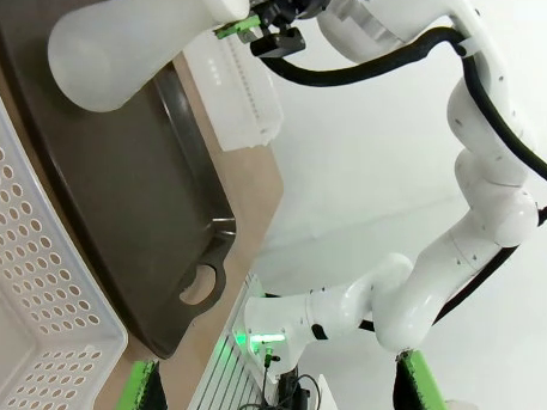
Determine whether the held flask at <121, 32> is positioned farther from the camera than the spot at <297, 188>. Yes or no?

no

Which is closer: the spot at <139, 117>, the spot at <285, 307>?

the spot at <139, 117>

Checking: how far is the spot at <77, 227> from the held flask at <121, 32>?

6.4 in

